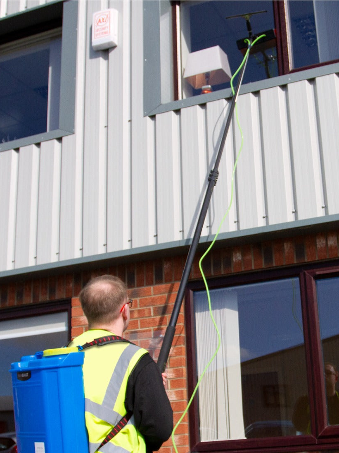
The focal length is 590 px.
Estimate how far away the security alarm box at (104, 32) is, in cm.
551.2
